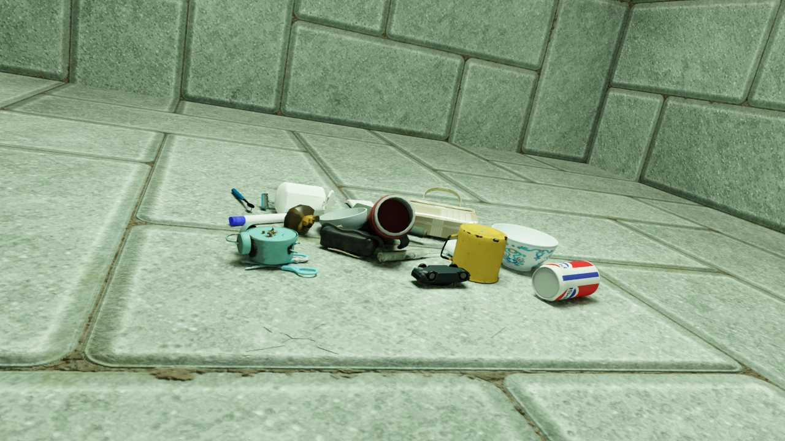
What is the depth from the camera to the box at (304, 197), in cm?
127.2
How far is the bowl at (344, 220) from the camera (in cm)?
120.6
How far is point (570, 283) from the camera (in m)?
1.053
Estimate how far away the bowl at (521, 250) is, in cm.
122.5
